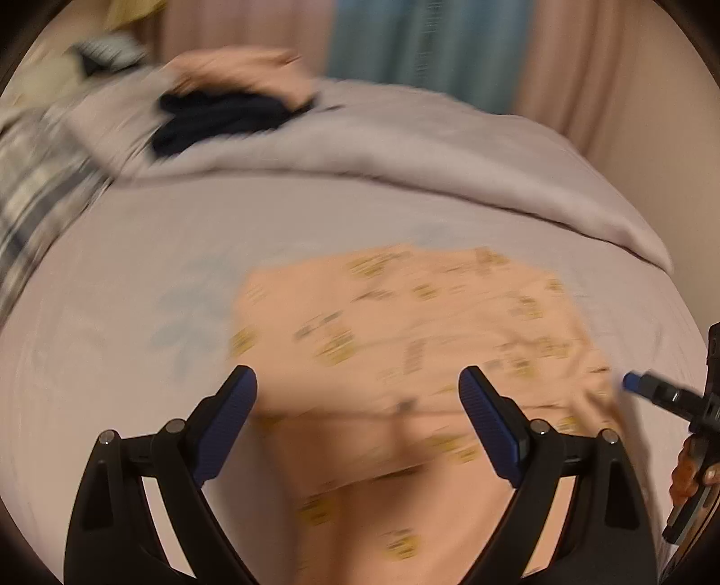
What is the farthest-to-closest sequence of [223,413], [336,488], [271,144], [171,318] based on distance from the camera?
[271,144] > [171,318] > [336,488] > [223,413]

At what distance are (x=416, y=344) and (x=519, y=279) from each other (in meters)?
0.165

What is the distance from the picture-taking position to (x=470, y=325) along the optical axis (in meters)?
0.232

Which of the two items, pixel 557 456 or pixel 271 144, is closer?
pixel 557 456

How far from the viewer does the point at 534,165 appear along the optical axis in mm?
466

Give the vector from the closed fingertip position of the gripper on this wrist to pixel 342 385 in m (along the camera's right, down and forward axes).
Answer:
(-0.013, 0.026, 0.046)

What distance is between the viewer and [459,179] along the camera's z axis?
1.154ft

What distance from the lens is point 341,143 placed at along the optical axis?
34.6 centimetres

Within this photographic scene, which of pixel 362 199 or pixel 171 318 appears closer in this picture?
pixel 171 318

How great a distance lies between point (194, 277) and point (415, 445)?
0.244 meters

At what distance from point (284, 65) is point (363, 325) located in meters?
0.443

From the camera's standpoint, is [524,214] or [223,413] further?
[524,214]

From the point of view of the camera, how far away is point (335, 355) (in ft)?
0.641

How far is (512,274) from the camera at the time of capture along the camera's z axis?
0.948 ft

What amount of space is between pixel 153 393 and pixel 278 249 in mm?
186

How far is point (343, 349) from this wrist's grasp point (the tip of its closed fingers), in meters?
0.072

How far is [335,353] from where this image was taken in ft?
0.646

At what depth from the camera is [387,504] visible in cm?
12.9

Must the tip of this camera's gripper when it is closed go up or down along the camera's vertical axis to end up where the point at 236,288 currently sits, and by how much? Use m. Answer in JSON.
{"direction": "up", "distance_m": 0.040}

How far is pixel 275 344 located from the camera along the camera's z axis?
0.640 ft

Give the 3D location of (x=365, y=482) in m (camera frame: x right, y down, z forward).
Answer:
(0.001, 0.112, 0.138)

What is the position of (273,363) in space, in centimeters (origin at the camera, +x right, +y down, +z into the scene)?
(-6.3, 4.9, 18.3)

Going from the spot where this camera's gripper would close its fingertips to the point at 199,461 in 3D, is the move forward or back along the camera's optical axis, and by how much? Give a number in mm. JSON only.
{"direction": "back", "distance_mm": 71}

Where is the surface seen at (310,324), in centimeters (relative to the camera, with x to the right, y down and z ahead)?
(-4.1, 2.4, 21.2)

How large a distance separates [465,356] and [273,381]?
0.145m

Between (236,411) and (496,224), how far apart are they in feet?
1.287

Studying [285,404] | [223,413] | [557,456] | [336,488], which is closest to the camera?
[557,456]
